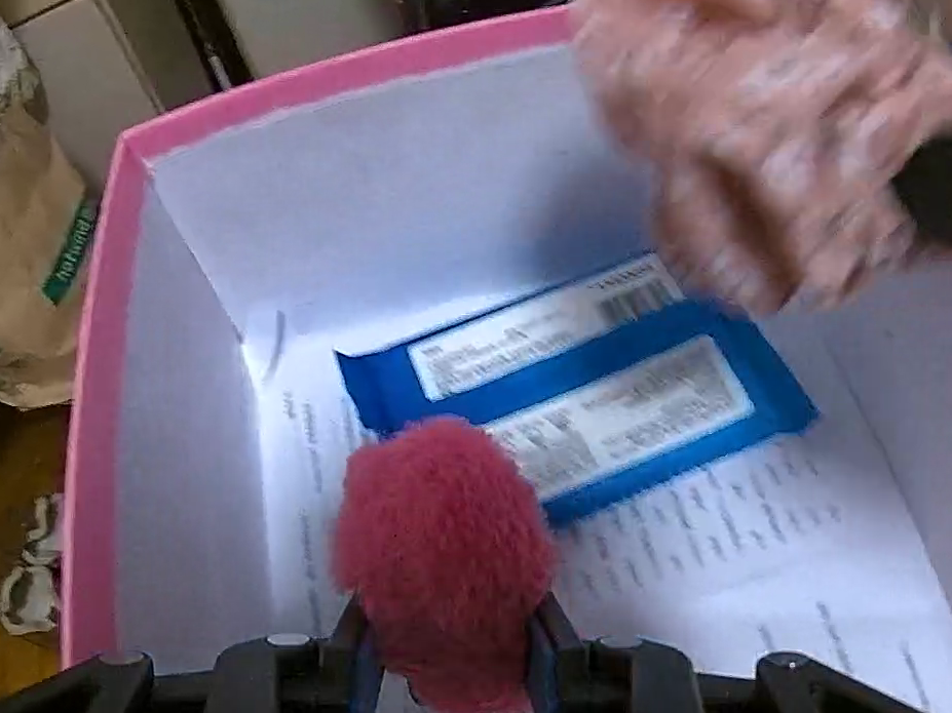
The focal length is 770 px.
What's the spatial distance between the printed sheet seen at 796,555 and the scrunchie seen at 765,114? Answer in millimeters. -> Best guess: 160 mm.
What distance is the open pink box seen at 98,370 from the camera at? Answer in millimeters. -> The depth is 159 mm.
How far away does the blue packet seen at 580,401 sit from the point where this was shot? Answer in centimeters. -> Roughly 23.9 cm.
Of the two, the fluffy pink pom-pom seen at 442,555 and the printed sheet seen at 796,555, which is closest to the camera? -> the fluffy pink pom-pom
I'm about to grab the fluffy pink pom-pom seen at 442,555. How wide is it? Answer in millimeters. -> Something like 43 mm.
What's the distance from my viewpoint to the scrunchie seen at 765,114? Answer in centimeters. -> I'd say 9.3 cm.
